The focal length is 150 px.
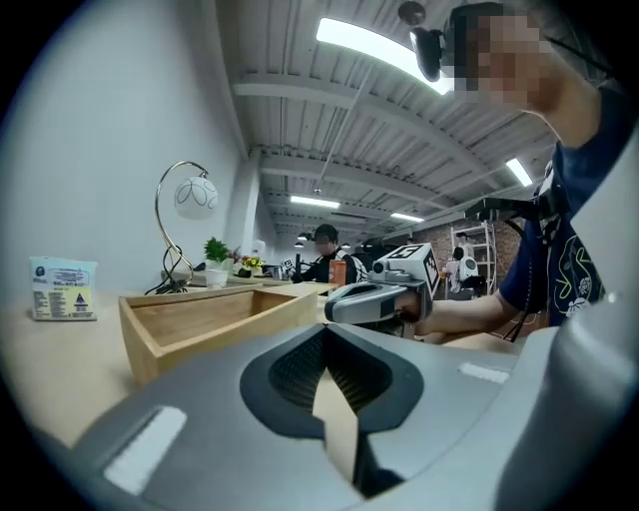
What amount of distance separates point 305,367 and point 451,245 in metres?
4.968

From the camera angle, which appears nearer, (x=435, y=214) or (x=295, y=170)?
(x=295, y=170)

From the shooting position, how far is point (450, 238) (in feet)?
11.427

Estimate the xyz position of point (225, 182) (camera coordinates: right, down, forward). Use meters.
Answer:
(-1.388, -1.024, 1.820)

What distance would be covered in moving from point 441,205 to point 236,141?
469.7cm

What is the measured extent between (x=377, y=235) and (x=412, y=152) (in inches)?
137.56

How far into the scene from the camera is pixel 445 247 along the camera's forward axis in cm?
361.8

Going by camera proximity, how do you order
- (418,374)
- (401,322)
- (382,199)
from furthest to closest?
(382,199) → (401,322) → (418,374)

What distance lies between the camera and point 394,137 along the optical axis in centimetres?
188.6

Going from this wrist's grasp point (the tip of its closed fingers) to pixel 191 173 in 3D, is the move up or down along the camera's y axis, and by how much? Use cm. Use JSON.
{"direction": "up", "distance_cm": 81.5}

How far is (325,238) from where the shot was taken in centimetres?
117.4

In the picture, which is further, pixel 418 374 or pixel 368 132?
pixel 368 132

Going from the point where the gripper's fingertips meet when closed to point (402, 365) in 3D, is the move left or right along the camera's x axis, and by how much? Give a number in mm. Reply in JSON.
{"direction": "right", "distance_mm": 22}

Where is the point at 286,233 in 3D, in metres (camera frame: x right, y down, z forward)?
(-1.334, -0.759, 5.438)

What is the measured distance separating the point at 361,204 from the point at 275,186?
2.418m

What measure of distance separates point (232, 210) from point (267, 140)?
4.485 ft

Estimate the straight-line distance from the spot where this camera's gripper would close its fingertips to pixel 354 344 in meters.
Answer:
0.048

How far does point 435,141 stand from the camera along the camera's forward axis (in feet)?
4.726

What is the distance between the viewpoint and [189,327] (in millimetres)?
196

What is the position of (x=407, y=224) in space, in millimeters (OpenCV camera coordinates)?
(2911, -1005, 4676)

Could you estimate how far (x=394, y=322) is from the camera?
18.7 cm

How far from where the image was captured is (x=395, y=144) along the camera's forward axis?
79.94 inches

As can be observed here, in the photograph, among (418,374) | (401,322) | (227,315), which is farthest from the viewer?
(227,315)

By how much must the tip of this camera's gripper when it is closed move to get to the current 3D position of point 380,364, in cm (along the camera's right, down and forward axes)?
(1.5, -1.0, -6.1)

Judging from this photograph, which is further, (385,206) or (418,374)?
(385,206)

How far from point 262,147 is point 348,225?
356.6 centimetres

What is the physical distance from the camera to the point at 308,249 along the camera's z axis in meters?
5.424
